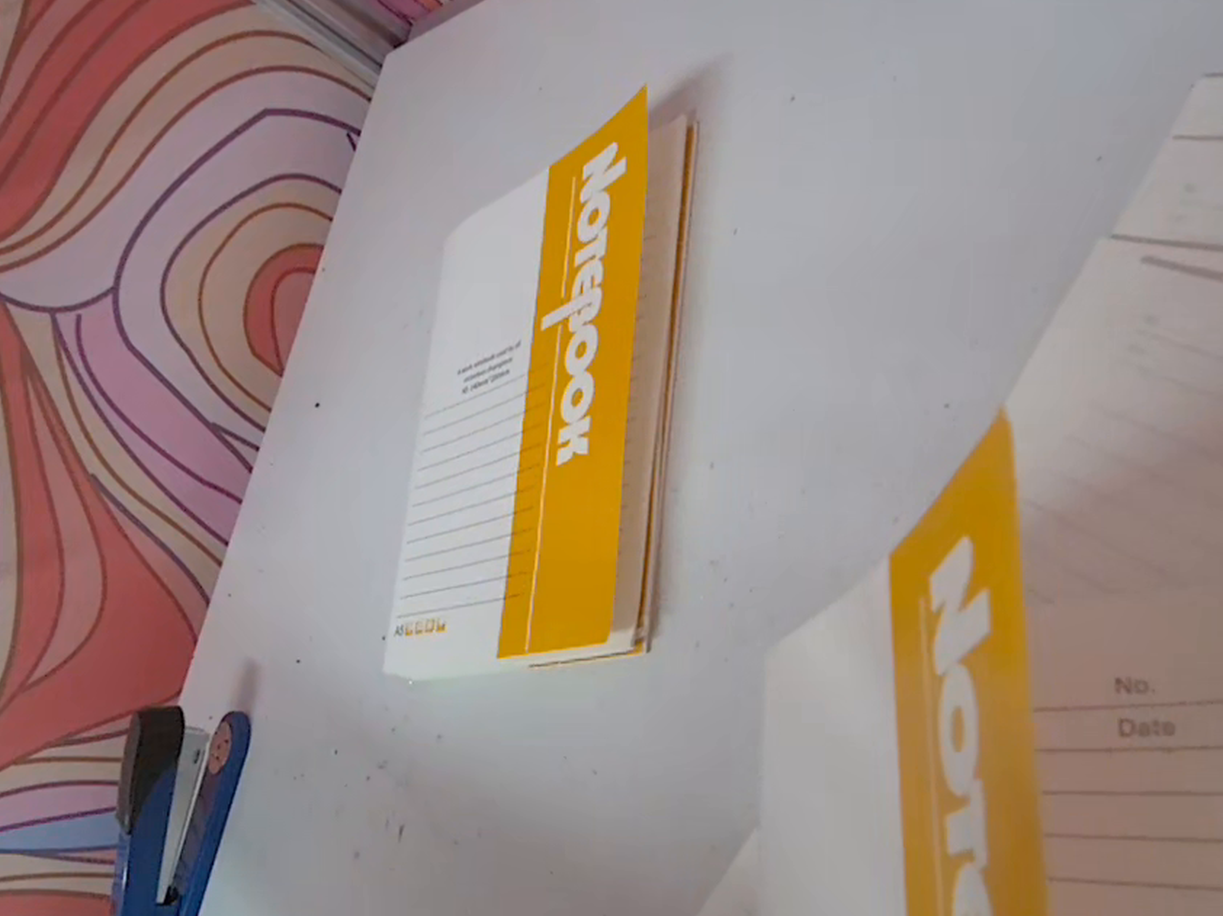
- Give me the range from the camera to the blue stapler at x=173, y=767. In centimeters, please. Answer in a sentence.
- Measured from the camera, the blue stapler at x=173, y=767 is 54.1 centimeters away.
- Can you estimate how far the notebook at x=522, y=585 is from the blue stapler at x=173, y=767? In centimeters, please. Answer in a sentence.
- The distance separating the blue stapler at x=173, y=767 and the notebook at x=522, y=585 is roughly 27.0 centimeters.
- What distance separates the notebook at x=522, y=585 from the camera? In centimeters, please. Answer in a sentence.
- The camera is separated from the notebook at x=522, y=585 by 37.4 centimeters.
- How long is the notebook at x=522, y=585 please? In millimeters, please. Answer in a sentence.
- The real-world length of the notebook at x=522, y=585 comes to approximately 207 millimeters.
